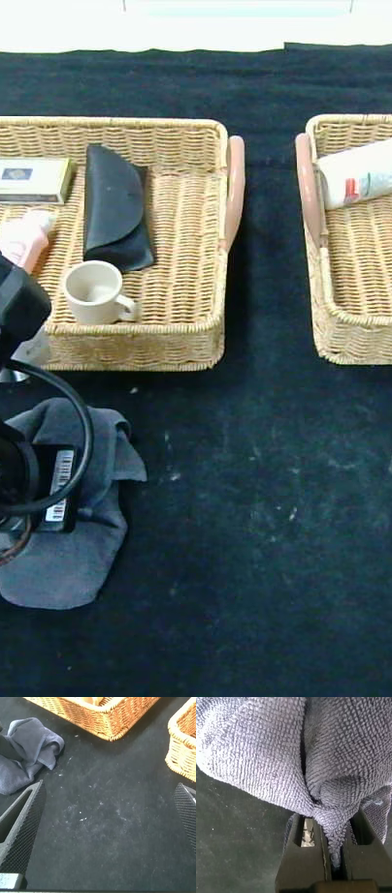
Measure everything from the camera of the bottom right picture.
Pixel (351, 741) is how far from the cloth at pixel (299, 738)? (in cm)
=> 2.0
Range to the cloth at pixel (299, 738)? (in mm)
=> 78
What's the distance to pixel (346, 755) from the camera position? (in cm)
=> 7.3
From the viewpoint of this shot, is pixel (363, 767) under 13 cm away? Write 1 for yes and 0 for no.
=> 1
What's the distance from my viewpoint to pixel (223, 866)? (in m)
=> 0.182
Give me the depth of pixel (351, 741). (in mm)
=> 71
